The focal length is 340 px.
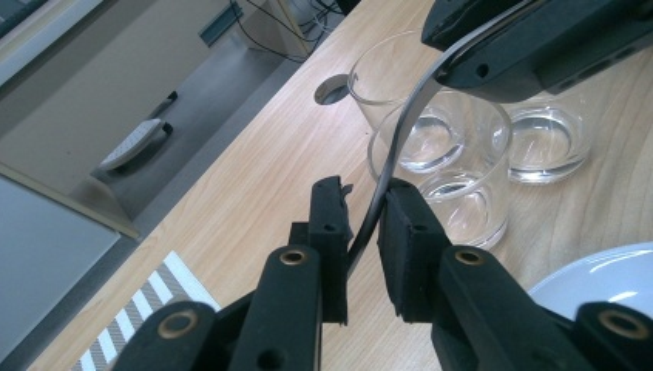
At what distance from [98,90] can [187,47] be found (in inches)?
13.99

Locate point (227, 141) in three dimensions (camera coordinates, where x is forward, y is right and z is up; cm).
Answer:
(153.8, -45.4, 20.2)

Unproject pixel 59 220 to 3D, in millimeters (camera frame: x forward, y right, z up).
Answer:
(1190, -957, -125)

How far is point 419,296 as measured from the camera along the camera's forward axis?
0.080 meters

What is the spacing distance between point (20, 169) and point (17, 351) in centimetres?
69.8

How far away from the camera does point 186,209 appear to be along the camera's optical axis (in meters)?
0.378

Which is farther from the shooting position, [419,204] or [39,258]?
[39,258]

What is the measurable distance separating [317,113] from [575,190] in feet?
0.809

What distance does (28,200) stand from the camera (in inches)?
43.62

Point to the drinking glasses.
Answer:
(462, 192)

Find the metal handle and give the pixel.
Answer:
(400,135)

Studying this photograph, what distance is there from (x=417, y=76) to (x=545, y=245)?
0.472 feet

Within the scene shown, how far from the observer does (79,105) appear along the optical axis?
1.132 metres

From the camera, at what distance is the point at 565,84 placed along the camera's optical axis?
0.258ft

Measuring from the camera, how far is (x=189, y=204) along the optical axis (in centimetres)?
38.0

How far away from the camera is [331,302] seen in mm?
80

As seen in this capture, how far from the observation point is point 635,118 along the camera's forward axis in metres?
0.220

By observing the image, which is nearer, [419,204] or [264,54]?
[419,204]

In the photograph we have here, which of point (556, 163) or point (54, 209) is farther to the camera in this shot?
point (54, 209)
